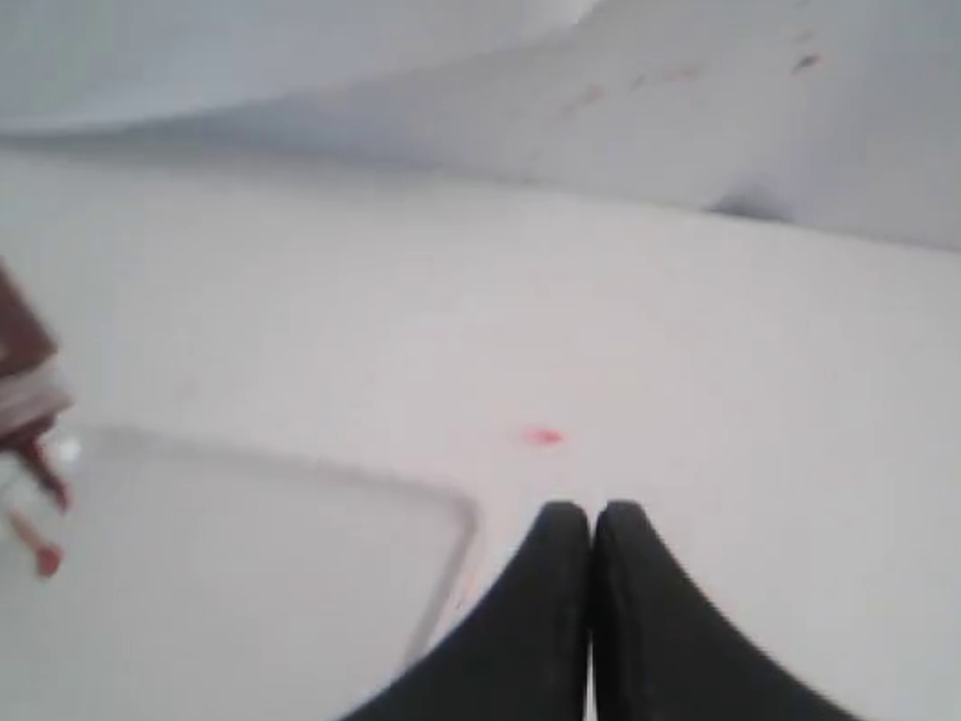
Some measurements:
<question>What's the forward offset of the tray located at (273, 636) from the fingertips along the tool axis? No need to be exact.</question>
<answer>Moving straight along its axis, the tool tip reaches the level of the tray located at (273, 636) after 10 inches.</answer>
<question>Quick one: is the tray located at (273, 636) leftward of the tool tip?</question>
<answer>yes</answer>
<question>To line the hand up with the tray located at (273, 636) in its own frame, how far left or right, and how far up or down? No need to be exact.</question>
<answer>Aligning the claw with the tray located at (273, 636) in gripper coordinates takes 5 inches to the left and 8 inches down.</answer>
